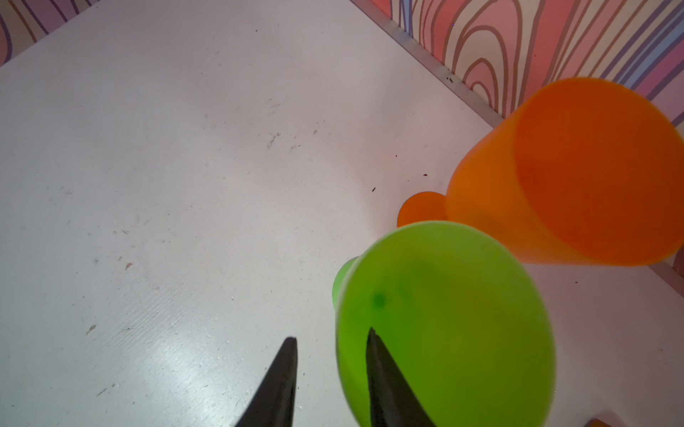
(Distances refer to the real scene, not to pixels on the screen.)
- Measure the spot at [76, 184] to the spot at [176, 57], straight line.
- 0.186 meters
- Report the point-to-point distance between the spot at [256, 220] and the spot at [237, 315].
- 0.094 meters
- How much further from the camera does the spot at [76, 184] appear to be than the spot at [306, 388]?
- 0.039 meters
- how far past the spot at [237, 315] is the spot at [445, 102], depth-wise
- 0.057 meters
